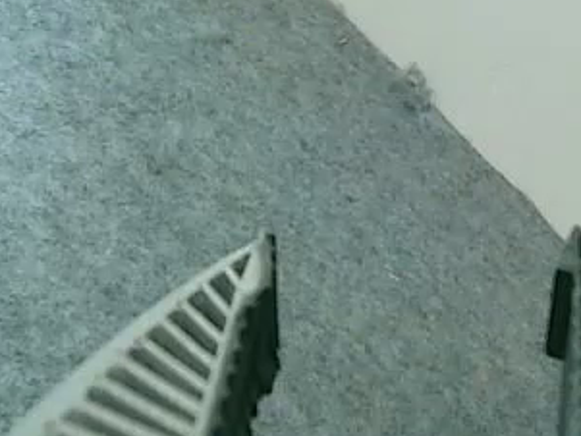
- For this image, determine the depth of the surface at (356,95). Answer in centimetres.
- around 44.5 cm
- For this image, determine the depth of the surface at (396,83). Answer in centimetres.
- around 46.9 cm
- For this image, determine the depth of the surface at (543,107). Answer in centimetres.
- around 53.2 cm
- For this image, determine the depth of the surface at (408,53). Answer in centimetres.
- around 49.4 cm
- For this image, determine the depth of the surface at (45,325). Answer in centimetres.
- around 29.7 cm
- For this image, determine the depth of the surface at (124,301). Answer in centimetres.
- around 31.4 cm
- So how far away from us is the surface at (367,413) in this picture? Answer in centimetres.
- around 33.1 cm
